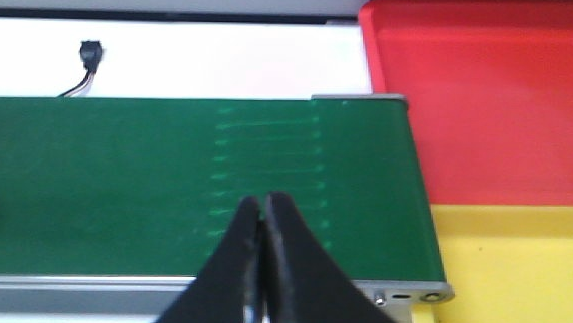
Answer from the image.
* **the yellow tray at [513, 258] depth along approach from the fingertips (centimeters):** 22.0
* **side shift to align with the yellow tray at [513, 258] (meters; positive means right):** 0.191
